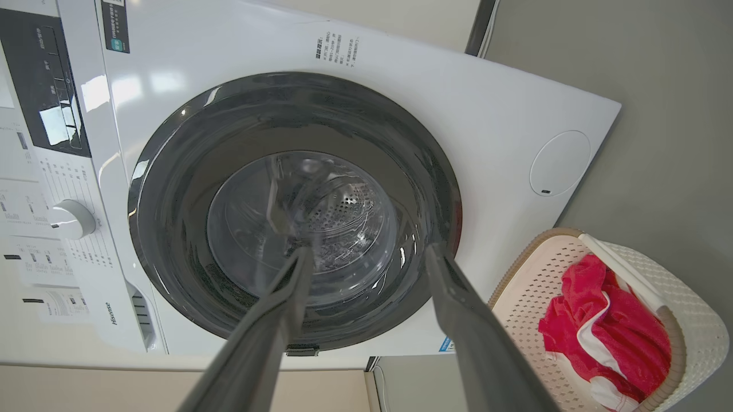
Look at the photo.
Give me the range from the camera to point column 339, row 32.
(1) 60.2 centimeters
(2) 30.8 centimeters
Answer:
2
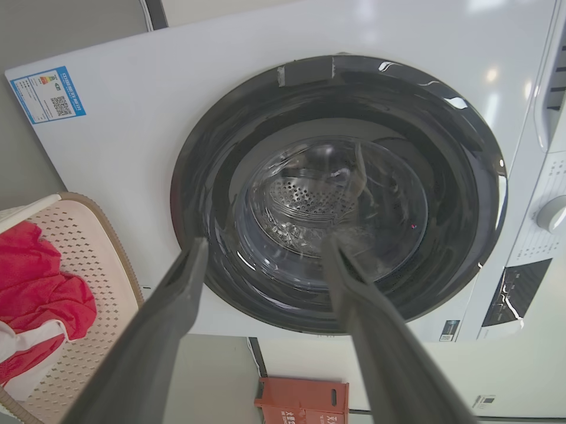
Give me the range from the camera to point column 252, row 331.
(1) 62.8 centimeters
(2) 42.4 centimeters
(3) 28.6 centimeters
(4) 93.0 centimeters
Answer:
1
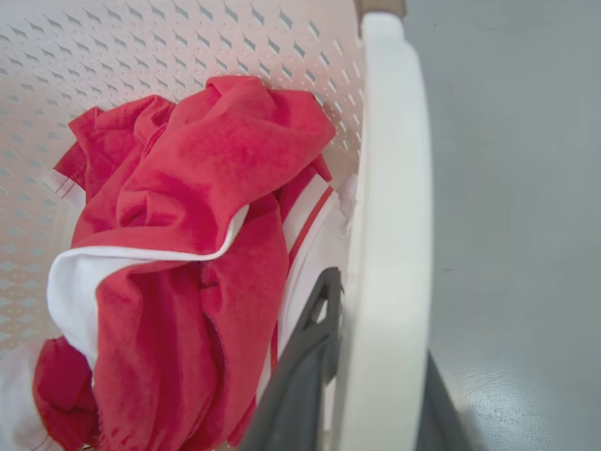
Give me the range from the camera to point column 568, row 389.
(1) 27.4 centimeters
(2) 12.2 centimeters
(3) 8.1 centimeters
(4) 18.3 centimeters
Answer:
1
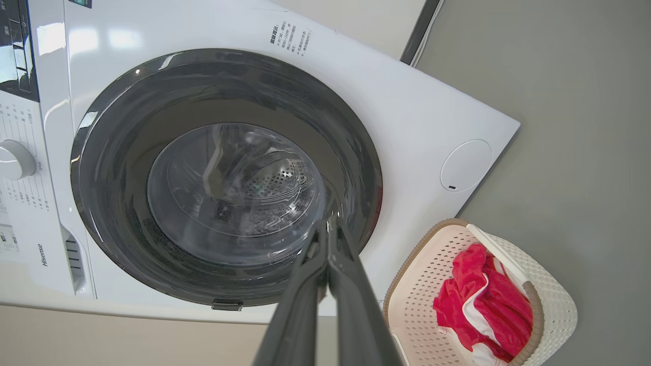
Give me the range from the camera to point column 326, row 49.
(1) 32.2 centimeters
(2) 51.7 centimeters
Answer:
1
